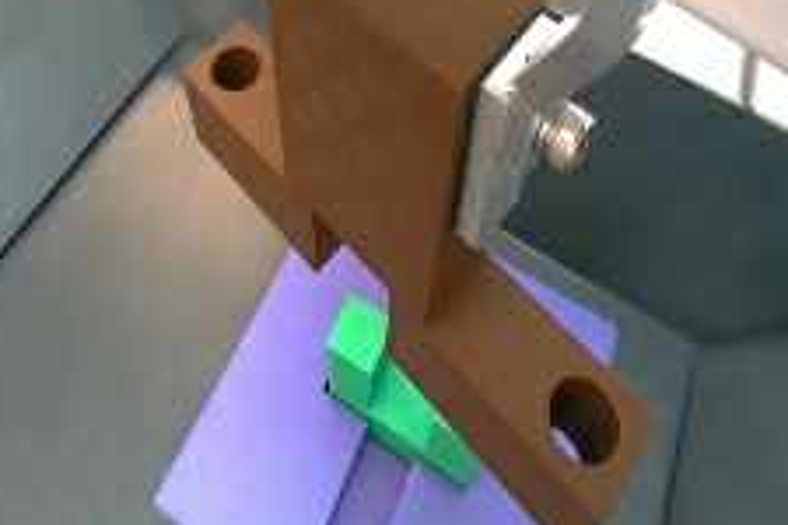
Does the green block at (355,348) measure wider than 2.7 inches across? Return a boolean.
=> False
